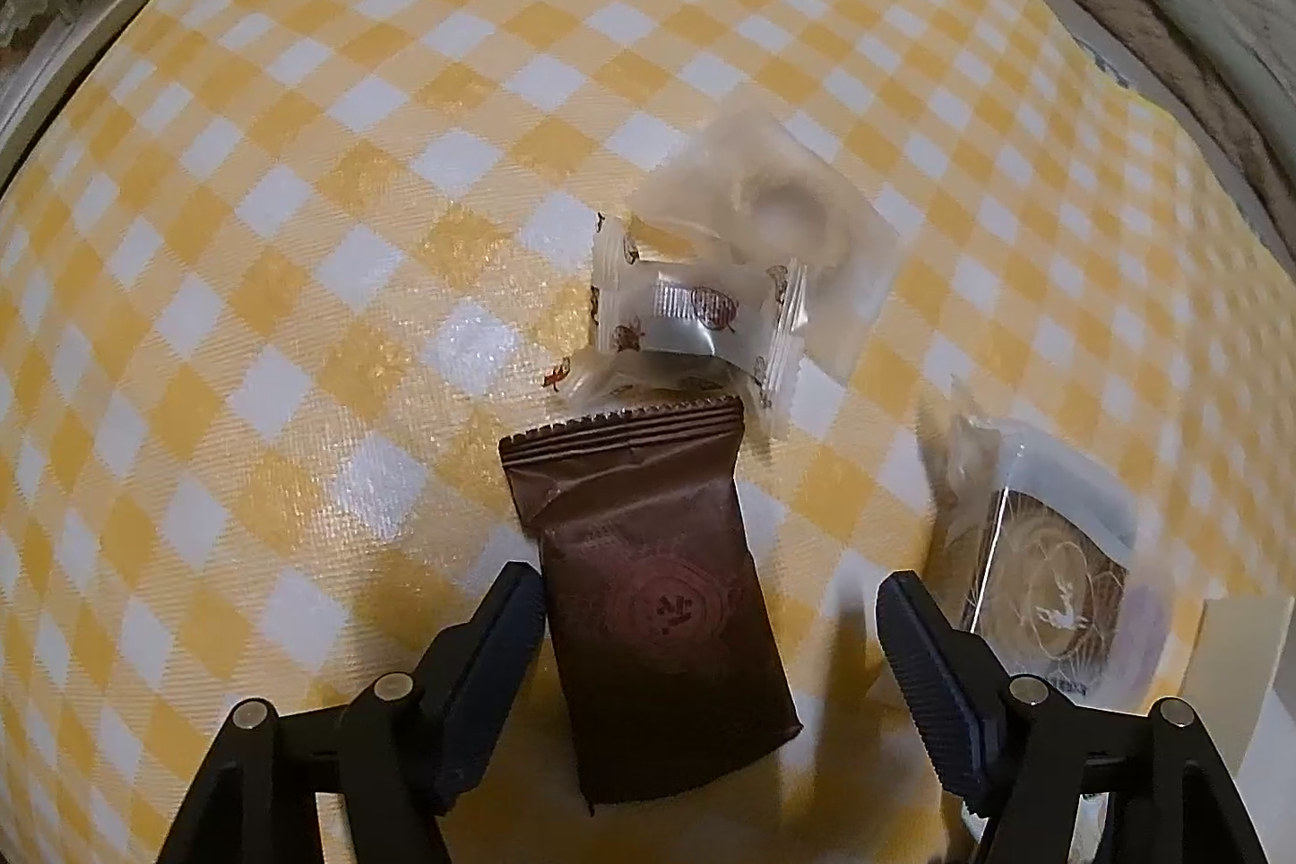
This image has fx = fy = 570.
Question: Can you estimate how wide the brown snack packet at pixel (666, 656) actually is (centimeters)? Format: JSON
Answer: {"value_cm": 4.4}

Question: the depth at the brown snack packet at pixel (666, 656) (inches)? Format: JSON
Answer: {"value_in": 4.3}

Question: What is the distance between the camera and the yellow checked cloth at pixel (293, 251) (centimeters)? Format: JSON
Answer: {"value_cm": 11.5}

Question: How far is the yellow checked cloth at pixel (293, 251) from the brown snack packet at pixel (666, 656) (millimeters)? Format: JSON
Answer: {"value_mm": 138}

